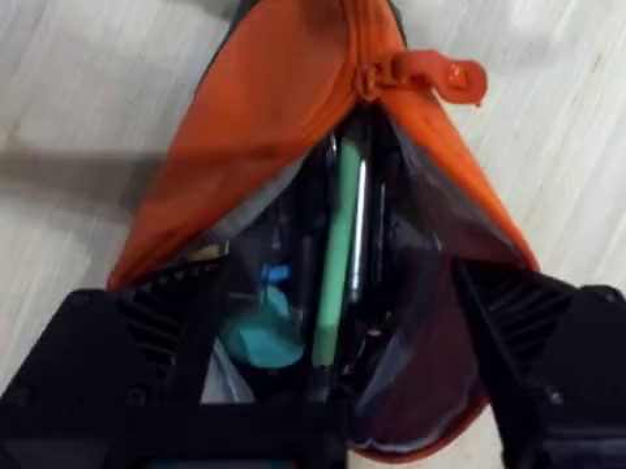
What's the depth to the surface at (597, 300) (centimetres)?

Roughly 13 centimetres from the viewpoint.

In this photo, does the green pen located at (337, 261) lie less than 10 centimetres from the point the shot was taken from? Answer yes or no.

No

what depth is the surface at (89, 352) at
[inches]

5 inches from the camera.

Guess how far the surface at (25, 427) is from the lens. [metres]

That's 0.10 metres.

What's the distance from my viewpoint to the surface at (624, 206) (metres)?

It's roughly 0.33 metres from the lens.

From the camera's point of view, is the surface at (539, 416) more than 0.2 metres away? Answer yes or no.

No

